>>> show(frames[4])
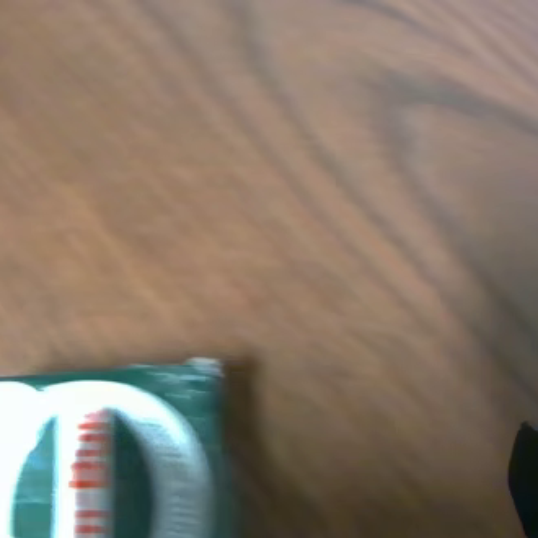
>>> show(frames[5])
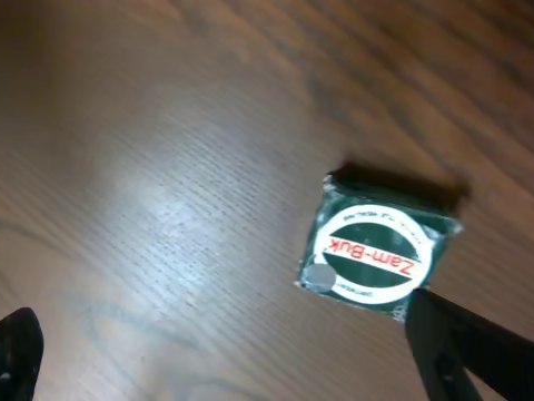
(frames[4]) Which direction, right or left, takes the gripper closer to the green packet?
left

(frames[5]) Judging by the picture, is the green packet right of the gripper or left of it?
right

